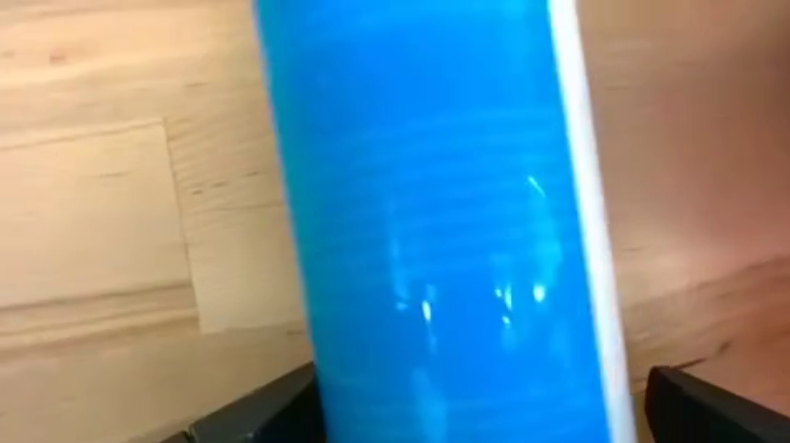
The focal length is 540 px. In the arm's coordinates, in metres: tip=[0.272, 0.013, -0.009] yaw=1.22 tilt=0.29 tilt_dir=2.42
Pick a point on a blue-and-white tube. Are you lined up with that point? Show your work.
Blue-and-white tube: at (432, 106)
Going straight down, the gripper lands at: (499, 394)
Error right in the picture: about -0.016 m
Error up in the picture: about 0.047 m
Picture right, in the arm's axes = (cos(yaw), sin(yaw)) = (cos(1.22), sin(1.22)) = (0.344, 0.939)
Picture up, in the arm's axes = (-sin(yaw), cos(yaw)) = (-0.939, 0.344)
Move = error right * picture right + error up * picture up = -0.016 * (0.344, 0.939) + 0.047 * (-0.939, 0.344) = (-0.050, 0.001) m
Goal = tip + move = (0.272, 0.013) + (-0.050, 0.001) = (0.222, 0.014) m
Distance to move = sqrt((-0.050)^2 + 0.001^2) = 0.050 m
Lined up (within 0.02 m)? 0.050 >= 0.02, so no
